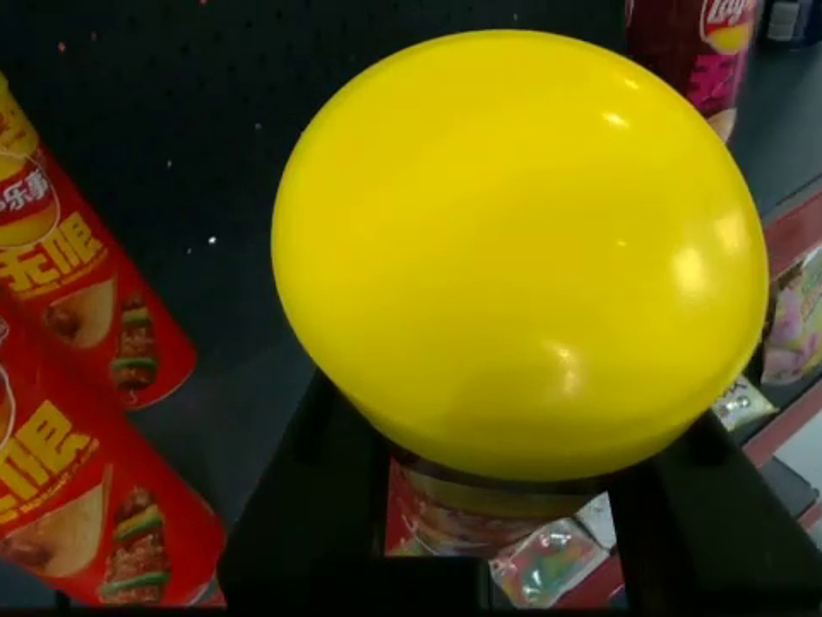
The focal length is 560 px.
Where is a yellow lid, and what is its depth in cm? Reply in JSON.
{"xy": [518, 257], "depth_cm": 6.9}
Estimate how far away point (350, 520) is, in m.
0.072
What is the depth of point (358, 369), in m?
0.069
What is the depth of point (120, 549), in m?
0.223
